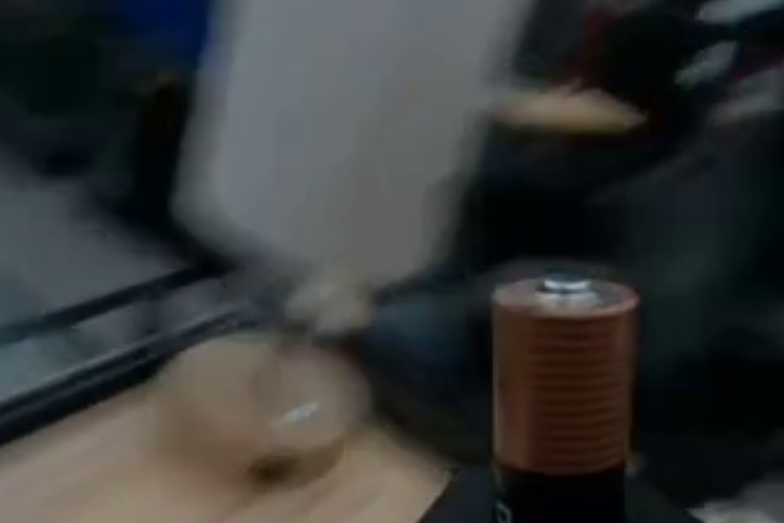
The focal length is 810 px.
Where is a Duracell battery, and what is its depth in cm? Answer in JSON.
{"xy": [561, 312], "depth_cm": 8.0}
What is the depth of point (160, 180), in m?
2.380
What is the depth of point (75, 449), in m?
0.515
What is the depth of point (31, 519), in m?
0.458
